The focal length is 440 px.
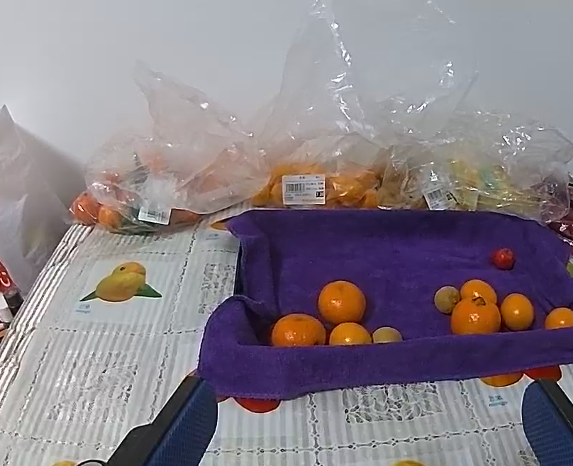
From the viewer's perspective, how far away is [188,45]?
1.862 feet

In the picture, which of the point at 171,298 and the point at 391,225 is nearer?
the point at 171,298

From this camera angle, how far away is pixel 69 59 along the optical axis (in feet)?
1.876

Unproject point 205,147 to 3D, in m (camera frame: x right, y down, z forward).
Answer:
(-0.085, -0.087, 0.439)

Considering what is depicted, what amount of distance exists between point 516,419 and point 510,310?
0.106 metres

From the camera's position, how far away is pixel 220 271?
0.448 metres

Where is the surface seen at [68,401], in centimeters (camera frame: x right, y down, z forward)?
(-18.7, 13.1, 30.9)

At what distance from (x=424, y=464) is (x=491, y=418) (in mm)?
70

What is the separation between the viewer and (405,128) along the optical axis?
470 mm

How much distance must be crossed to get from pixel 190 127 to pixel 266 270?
6.54 inches

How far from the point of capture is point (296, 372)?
1.009ft

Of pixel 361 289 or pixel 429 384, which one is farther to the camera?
pixel 361 289

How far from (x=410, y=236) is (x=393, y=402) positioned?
0.223 m

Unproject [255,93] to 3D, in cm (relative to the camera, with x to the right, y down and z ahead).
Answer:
(-4.9, -19.8, 60.3)

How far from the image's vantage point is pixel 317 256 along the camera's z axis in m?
0.463

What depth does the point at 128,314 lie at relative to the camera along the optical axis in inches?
15.62

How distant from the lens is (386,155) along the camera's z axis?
0.525 meters

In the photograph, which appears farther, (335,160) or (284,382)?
(335,160)

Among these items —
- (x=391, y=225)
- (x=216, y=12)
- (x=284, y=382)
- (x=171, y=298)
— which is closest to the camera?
(x=284, y=382)

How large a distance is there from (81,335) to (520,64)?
0.670m

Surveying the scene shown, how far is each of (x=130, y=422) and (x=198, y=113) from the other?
293 millimetres

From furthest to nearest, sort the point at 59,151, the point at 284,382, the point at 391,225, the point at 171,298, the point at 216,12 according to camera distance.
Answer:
the point at 59,151 → the point at 216,12 → the point at 391,225 → the point at 171,298 → the point at 284,382

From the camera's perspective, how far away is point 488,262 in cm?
44.6
